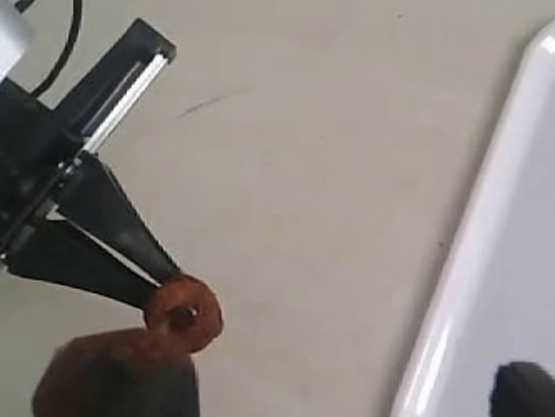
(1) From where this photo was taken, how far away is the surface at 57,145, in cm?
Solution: 31.2 cm
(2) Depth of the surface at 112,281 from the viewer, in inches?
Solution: 12.2 in
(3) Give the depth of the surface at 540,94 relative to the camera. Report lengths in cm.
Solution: 43.5 cm
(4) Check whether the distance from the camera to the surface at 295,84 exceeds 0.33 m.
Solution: Yep
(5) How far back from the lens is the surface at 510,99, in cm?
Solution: 43.9 cm
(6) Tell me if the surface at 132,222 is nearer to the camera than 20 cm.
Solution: Nope
